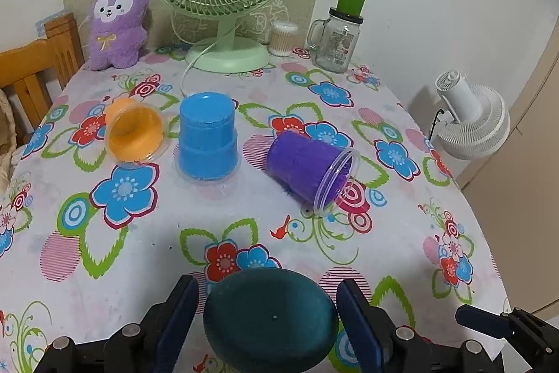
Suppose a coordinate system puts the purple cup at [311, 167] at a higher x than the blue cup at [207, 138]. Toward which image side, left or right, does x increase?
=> right
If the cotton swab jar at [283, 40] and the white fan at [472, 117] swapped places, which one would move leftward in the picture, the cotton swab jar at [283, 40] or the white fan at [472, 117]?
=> the white fan
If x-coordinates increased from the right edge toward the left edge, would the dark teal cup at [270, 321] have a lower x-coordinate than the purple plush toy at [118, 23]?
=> yes
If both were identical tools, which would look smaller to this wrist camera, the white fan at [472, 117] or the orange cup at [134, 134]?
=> the white fan
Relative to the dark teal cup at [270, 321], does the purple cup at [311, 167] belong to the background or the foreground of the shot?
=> the background
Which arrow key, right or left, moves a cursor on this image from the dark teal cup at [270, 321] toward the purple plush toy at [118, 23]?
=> left
